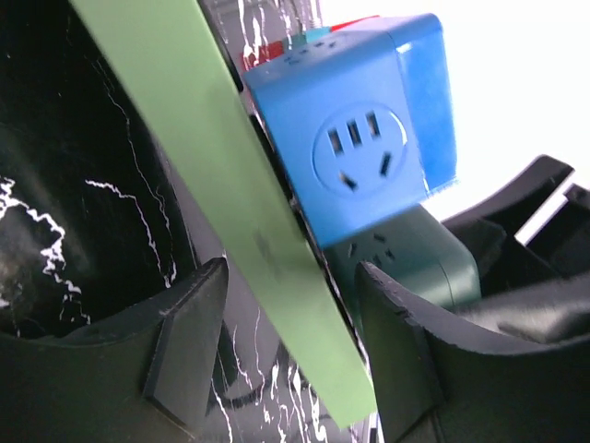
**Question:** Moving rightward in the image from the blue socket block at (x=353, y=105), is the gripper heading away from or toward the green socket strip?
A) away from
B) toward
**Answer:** A) away from

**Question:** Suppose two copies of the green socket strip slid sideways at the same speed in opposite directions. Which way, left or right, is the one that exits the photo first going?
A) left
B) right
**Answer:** A) left

